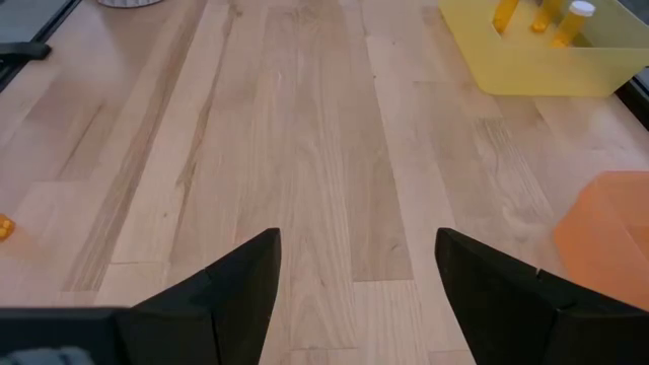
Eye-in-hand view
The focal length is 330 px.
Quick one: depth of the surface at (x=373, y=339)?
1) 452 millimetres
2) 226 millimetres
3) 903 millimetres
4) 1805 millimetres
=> 2)
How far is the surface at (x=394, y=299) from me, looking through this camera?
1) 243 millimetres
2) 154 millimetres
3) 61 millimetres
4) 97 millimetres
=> 1)
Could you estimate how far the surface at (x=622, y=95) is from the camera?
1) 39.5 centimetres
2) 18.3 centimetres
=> 1)
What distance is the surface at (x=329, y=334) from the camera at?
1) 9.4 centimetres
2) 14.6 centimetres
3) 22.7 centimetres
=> 3)
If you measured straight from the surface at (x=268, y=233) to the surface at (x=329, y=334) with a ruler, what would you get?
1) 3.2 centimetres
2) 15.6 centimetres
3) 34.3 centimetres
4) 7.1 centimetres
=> 2)
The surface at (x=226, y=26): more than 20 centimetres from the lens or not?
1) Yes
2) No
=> 1)
